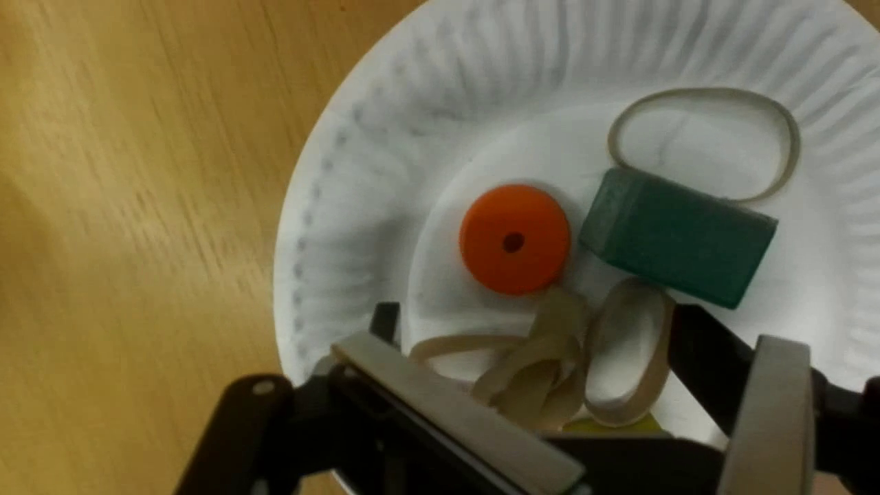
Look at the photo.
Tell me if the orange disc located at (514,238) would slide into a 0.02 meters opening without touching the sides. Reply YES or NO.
NO.
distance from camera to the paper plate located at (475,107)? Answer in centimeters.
Looks like 17.3 centimeters.
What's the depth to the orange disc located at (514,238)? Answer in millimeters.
I'd say 179 millimeters.
